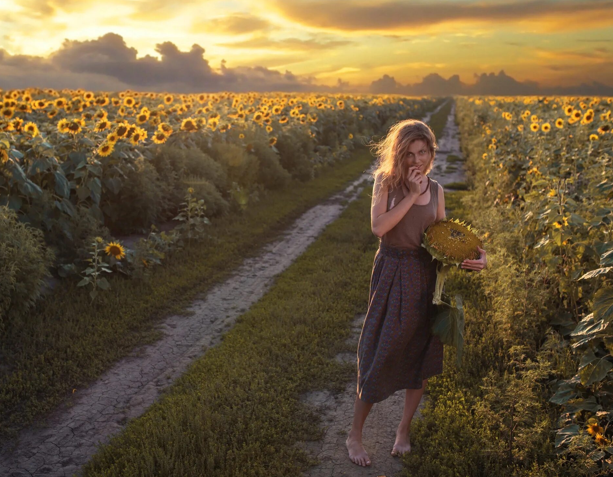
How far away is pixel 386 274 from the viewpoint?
3276 millimetres

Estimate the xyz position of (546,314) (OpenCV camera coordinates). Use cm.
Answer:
(231, 73, 495)

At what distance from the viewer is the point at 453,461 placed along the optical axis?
3481mm

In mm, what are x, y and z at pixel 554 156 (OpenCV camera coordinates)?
(4340, -1426, 8937)

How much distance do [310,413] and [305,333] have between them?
53.1 inches

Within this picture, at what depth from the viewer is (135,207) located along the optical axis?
8159 millimetres

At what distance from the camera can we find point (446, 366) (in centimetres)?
469

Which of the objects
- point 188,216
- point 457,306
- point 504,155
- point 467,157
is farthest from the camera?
point 467,157

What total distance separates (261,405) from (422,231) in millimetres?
2004

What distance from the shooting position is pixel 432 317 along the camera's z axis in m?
3.33

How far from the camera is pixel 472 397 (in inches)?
163

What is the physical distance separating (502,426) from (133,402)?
115 inches

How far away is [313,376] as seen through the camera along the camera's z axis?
466 cm

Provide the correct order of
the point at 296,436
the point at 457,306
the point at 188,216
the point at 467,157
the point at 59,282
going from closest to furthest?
1. the point at 457,306
2. the point at 296,436
3. the point at 59,282
4. the point at 188,216
5. the point at 467,157

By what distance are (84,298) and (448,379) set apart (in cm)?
409

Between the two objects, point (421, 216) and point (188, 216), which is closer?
point (421, 216)

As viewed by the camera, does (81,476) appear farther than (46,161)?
No

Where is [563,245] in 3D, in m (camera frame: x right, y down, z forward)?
(2.46, 0.06, 4.90)

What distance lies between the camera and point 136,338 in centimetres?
539

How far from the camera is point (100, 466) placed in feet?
11.6

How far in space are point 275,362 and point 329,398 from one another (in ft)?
2.28

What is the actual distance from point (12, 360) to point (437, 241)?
13.3 ft
